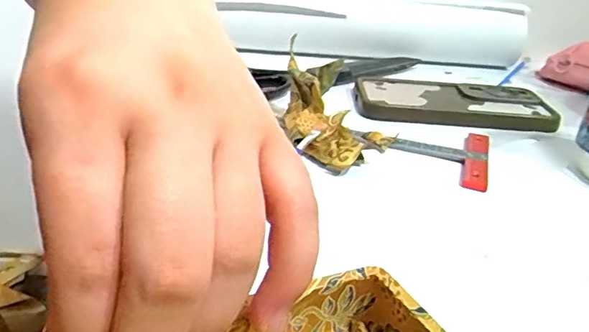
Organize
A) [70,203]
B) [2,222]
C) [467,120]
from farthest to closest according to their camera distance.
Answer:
[2,222]
[467,120]
[70,203]

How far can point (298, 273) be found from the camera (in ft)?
0.521

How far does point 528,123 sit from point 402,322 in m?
0.294

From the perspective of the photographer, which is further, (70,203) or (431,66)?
(431,66)

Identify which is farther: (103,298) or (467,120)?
(467,120)

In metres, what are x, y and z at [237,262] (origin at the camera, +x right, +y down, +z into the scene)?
(-0.015, 0.026, 0.141)

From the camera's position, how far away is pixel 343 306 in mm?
200

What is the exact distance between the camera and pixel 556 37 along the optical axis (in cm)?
65.9

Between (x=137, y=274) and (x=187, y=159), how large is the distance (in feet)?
0.101

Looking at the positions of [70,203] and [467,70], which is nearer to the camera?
[70,203]

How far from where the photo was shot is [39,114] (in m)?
0.132

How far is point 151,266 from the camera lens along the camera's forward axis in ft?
0.407

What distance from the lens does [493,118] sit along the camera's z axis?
424 mm

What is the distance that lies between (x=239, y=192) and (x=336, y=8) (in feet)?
1.318

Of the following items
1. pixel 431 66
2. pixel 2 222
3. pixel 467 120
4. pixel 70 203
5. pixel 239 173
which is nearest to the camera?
pixel 70 203

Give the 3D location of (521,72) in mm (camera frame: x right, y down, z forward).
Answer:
(253, -104, 592)

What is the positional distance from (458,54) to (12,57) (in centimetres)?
50.8

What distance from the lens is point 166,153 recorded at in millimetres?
132

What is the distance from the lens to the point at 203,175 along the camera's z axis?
5.44 inches

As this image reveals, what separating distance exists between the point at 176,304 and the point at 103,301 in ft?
0.065

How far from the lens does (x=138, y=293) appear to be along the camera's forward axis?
0.412ft

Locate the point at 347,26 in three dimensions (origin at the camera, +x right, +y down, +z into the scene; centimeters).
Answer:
(5.7, -14.9, 57.1)

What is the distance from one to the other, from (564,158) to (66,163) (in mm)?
352
